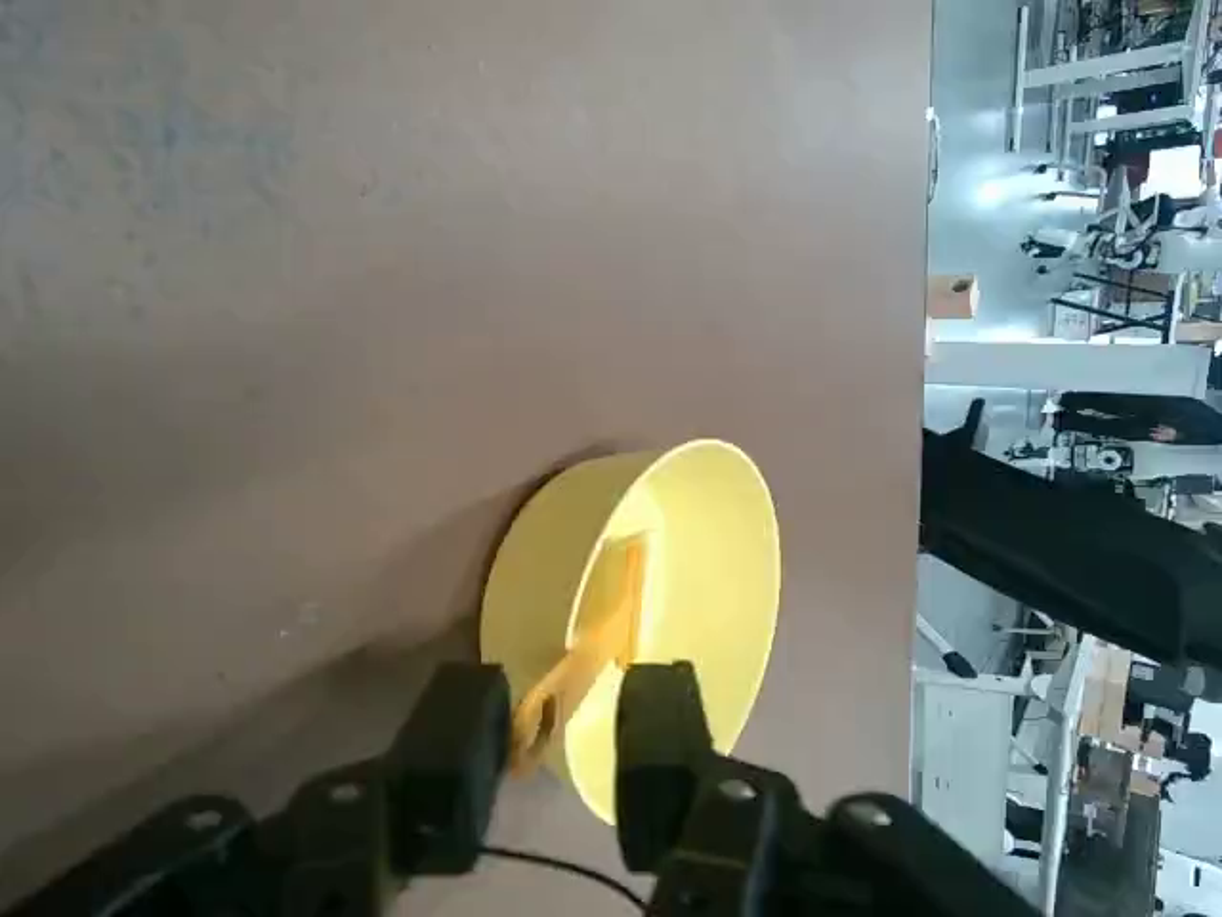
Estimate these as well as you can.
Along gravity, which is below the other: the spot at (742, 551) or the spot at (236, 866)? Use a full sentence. Of the spot at (742, 551) and the spot at (236, 866), the spot at (742, 551) is lower.
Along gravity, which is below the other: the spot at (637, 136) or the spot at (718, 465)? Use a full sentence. Of the spot at (637, 136) and the spot at (718, 465), the spot at (637, 136) is lower.
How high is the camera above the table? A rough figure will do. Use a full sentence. The camera is 16 centimetres above the table.
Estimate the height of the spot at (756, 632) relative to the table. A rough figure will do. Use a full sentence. The spot at (756, 632) is 4 centimetres above the table.
